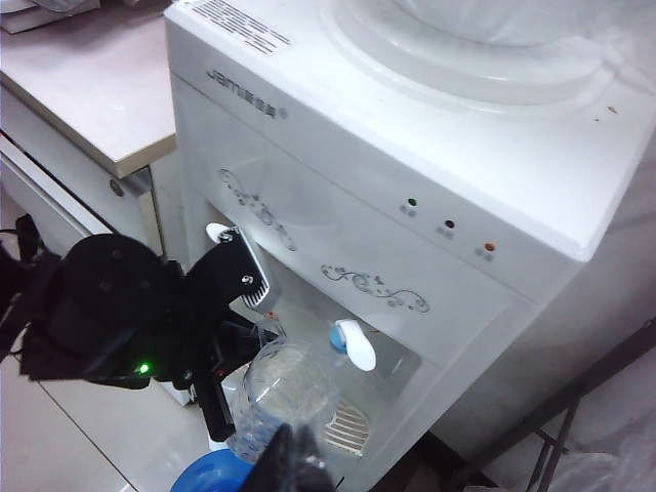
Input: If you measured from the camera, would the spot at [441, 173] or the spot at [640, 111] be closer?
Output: spot at [441, 173]
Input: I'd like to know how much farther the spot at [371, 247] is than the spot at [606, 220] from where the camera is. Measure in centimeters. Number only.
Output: 6.0
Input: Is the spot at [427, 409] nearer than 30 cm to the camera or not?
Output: no
